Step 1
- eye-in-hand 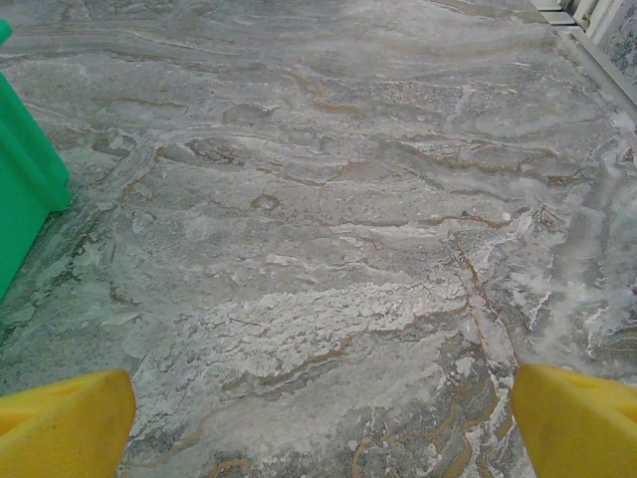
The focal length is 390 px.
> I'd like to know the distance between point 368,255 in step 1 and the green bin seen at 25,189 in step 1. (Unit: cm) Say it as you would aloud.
Sixteen centimetres
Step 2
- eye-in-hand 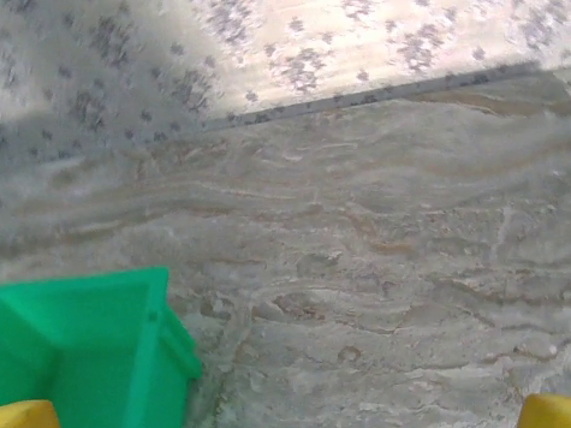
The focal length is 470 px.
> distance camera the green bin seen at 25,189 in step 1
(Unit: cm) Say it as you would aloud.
Eighteen centimetres
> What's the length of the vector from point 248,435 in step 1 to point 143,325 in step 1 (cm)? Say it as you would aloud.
Six centimetres
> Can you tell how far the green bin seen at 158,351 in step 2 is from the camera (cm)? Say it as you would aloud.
Twenty-five centimetres
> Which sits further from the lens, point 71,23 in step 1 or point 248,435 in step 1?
Point 71,23 in step 1
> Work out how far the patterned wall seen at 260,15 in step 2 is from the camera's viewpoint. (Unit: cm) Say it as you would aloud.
Forty-four centimetres
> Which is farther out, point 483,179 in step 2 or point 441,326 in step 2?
Point 483,179 in step 2
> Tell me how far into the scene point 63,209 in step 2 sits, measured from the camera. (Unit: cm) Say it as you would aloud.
Forty-five centimetres
